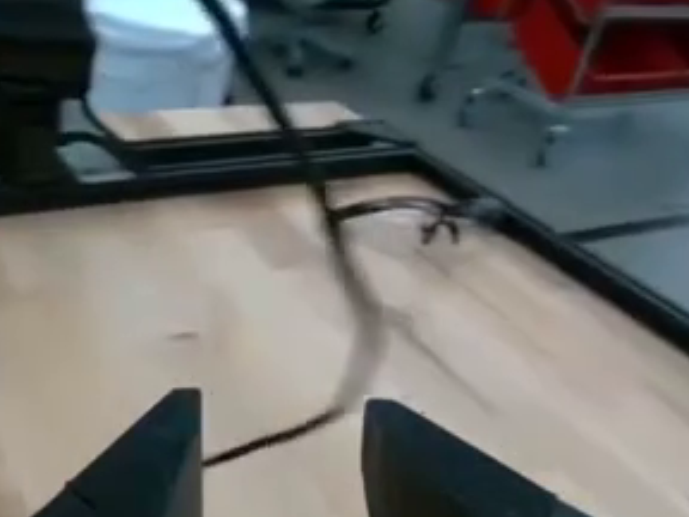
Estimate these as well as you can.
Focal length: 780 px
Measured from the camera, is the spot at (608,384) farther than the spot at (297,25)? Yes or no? No.
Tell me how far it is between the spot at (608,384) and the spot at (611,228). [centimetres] 235.6
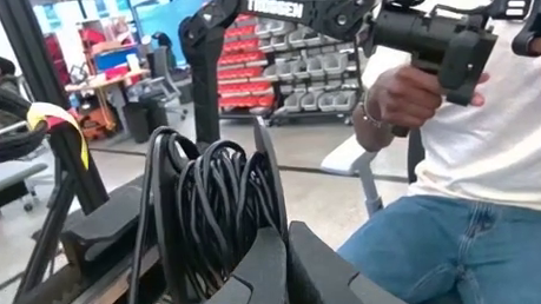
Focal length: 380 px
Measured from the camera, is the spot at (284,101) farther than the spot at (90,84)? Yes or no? No.
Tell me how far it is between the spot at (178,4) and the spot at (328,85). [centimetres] 257.9
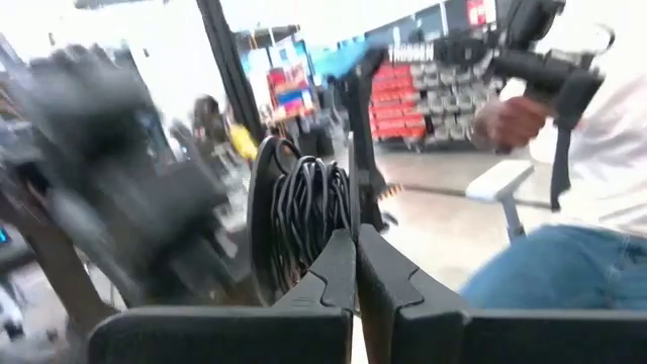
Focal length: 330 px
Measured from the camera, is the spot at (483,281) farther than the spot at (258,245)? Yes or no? Yes.
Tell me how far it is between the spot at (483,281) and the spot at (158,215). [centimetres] 75.8
